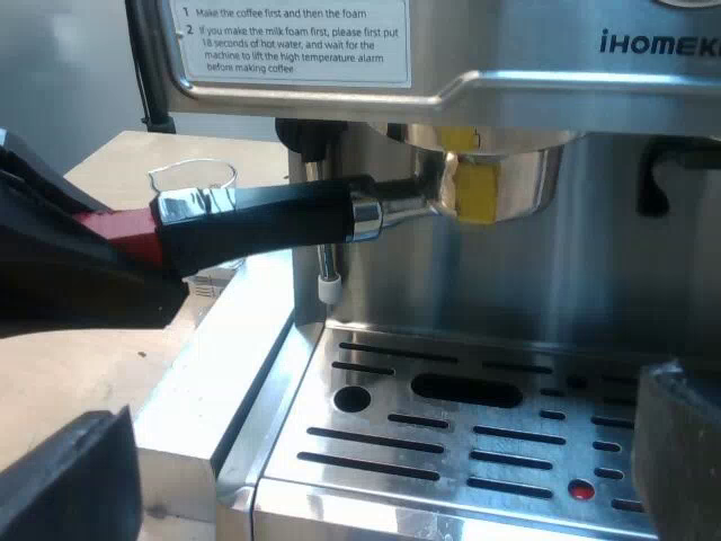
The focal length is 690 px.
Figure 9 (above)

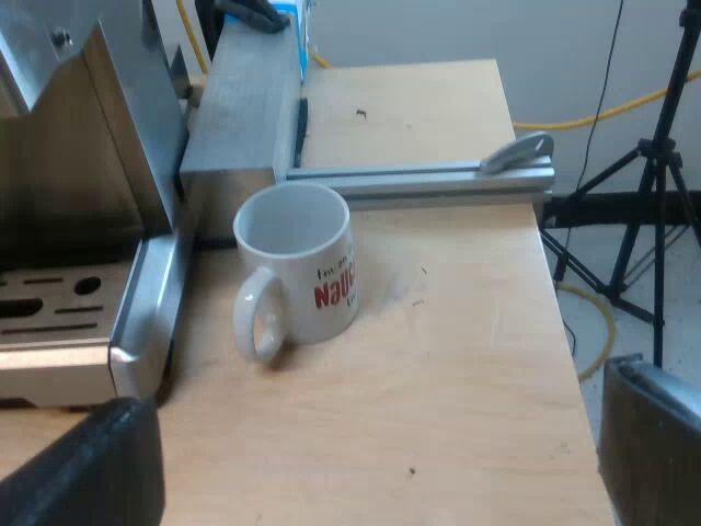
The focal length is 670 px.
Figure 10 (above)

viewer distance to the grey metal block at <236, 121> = 591 mm
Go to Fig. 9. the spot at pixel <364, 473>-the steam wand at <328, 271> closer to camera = the spot at pixel <364, 473>
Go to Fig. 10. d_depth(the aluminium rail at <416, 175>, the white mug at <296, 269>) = 155 mm
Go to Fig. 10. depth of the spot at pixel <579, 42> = 1357 mm
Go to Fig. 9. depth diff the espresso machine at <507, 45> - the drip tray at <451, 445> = -135 mm
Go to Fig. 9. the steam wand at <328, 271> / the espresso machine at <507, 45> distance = 200 mm
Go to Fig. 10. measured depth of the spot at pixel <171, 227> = 522 mm
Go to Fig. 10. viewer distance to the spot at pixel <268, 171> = 539 mm
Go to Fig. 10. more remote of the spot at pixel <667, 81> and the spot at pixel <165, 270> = the spot at pixel <667, 81>
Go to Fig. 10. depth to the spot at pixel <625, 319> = 1400 mm
